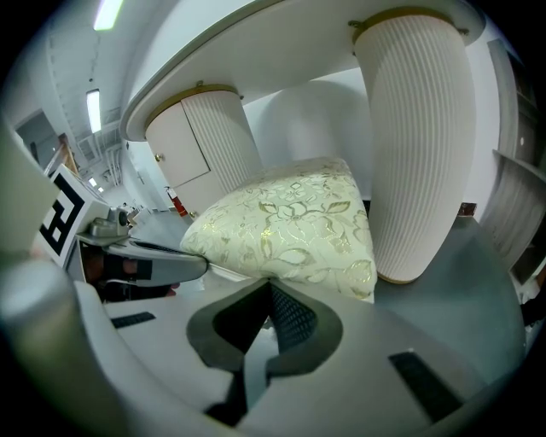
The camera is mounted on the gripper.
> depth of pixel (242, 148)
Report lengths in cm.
About 41.8 centimetres.
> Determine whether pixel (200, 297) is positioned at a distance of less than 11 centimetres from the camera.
Yes.
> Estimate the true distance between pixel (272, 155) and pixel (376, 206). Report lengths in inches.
About 25.6 inches.
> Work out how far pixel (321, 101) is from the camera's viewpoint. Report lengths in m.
About 0.491 metres.
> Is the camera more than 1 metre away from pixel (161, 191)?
Yes.
